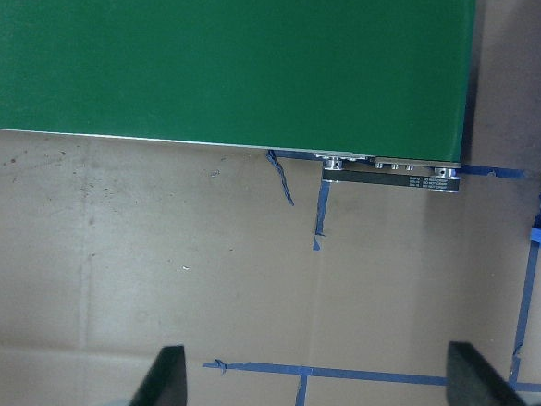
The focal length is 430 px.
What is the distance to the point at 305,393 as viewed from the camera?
1.584 feet

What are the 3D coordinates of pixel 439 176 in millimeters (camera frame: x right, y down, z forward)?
(153, -24, 385)

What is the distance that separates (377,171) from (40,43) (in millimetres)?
321

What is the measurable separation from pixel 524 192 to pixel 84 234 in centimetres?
47.6

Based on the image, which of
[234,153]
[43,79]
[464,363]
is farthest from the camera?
[234,153]

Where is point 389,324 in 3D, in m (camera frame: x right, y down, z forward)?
(0.132, 0.134, 0.474)

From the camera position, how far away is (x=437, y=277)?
468mm

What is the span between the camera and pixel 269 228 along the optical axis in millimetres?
463

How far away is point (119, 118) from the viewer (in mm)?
381

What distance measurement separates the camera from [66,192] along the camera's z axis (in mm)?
460

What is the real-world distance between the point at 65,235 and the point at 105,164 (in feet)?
0.291

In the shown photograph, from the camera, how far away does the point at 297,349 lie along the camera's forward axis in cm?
47.7

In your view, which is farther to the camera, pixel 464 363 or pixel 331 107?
pixel 331 107

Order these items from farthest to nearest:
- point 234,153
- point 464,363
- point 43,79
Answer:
point 234,153 → point 43,79 → point 464,363

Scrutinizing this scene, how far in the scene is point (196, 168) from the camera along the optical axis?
457mm

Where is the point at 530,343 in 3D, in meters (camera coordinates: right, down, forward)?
(0.292, 0.158, 0.476)

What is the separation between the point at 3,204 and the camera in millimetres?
462

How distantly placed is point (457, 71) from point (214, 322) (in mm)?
350

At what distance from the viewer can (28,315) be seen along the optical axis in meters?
0.475

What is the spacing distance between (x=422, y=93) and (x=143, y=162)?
11.20 inches

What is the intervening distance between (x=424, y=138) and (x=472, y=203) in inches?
4.97

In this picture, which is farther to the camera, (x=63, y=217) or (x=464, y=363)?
(x=63, y=217)

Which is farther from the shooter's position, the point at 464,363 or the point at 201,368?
the point at 201,368
